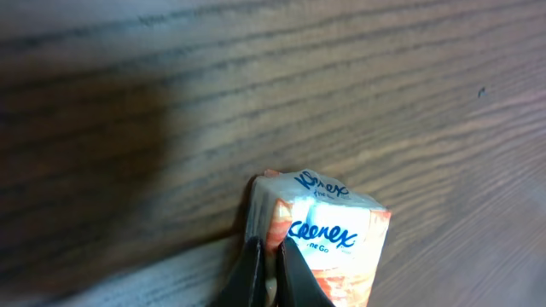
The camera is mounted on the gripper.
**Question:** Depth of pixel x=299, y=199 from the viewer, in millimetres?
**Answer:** 86 mm

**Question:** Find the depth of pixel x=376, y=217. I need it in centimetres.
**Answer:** 9.9 cm

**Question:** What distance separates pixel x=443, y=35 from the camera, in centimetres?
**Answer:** 14.3 cm

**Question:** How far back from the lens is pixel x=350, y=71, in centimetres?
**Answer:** 11.6 cm

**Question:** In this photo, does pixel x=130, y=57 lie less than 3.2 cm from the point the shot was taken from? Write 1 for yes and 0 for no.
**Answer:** 0

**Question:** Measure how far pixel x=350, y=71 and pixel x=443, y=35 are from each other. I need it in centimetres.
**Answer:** 6.9 cm

